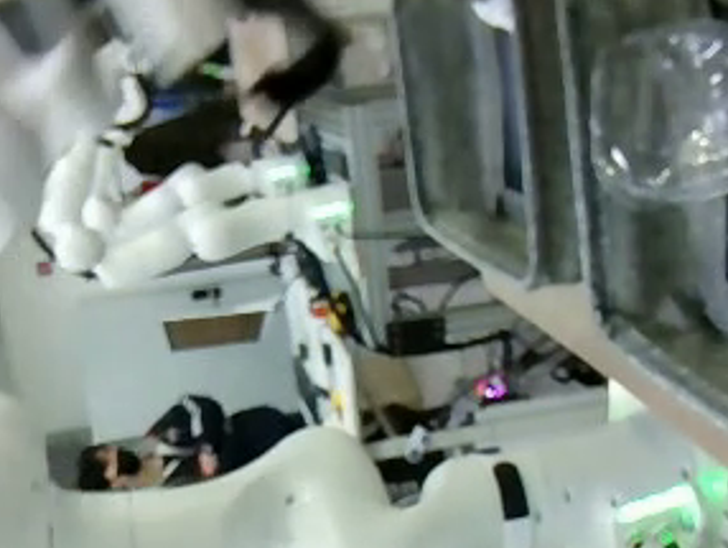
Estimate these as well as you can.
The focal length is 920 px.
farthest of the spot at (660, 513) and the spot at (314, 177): spot at (314, 177)
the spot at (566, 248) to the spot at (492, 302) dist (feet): 5.9
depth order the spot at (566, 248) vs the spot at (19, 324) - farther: spot at (19, 324)
